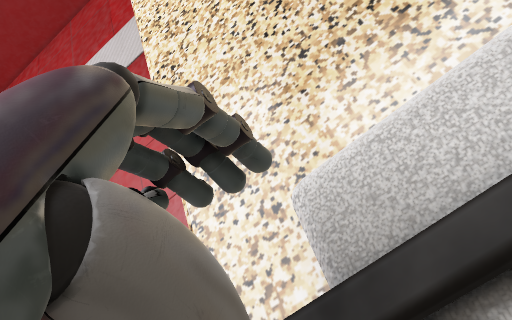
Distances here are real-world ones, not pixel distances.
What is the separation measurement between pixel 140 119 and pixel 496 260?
136mm

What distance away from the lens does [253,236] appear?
1.098 ft

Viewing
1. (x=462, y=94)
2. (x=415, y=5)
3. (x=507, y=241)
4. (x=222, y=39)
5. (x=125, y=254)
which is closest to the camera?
(x=125, y=254)

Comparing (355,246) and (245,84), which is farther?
(245,84)

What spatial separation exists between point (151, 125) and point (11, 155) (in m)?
0.077

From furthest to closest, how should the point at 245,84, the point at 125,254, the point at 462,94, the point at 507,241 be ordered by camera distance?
the point at 245,84, the point at 462,94, the point at 507,241, the point at 125,254

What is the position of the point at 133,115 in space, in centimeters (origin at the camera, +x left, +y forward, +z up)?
(3.1, 11.6, 1.1)

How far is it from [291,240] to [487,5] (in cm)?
19.9

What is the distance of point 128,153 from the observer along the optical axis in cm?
19.6

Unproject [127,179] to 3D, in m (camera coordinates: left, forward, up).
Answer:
(0.563, 2.037, -0.085)

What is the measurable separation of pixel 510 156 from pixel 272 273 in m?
0.169

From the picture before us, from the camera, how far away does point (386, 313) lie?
18.4cm

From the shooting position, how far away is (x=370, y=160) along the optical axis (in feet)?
0.781

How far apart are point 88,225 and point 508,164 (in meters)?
0.179

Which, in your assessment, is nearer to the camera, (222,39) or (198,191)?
(198,191)

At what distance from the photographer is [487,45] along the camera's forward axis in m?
0.228

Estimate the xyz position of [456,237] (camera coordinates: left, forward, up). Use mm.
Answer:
(-78, 180, -30)

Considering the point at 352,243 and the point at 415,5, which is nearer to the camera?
the point at 352,243

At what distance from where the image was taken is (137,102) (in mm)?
134

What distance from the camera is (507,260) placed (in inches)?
6.69

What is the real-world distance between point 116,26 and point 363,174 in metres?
2.803

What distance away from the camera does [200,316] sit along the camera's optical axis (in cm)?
8.9

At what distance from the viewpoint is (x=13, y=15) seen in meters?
3.128
